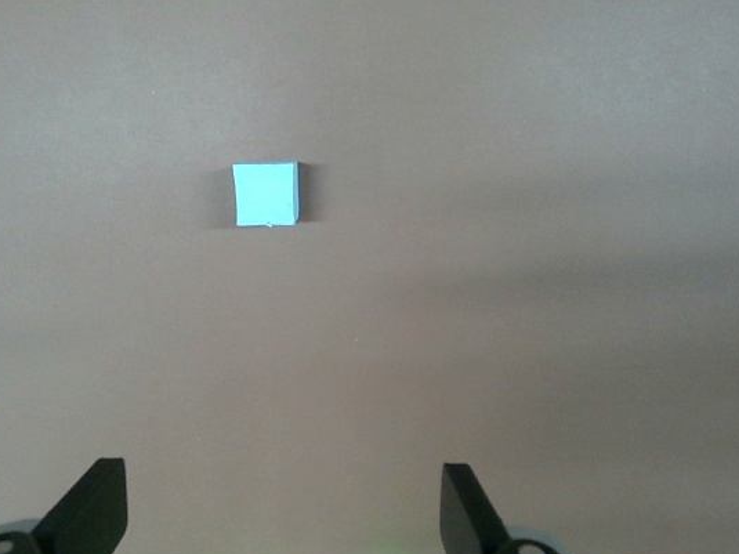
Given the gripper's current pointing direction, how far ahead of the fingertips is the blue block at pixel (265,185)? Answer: Roughly 367 mm.
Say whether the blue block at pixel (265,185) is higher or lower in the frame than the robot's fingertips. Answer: Higher.
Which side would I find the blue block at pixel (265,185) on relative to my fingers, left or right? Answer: Left!
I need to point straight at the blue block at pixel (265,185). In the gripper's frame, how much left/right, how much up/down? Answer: 41 mm to the left; 133 mm up.
